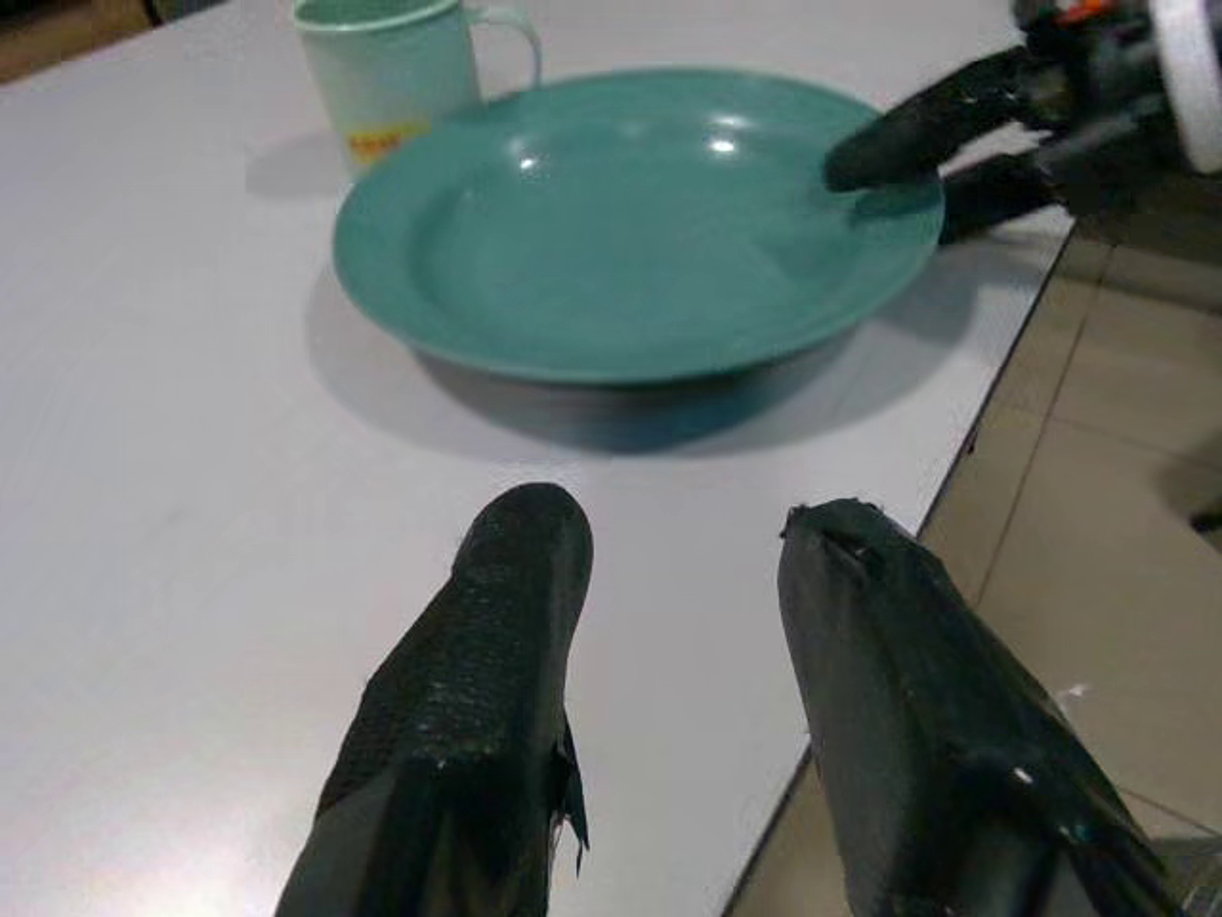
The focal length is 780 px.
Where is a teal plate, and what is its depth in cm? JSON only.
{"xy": [621, 228], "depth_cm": 33.5}
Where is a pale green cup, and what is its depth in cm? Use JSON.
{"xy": [392, 62], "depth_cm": 33.7}
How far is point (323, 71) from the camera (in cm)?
34.1
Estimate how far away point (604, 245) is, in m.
0.327
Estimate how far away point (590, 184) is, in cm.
36.0
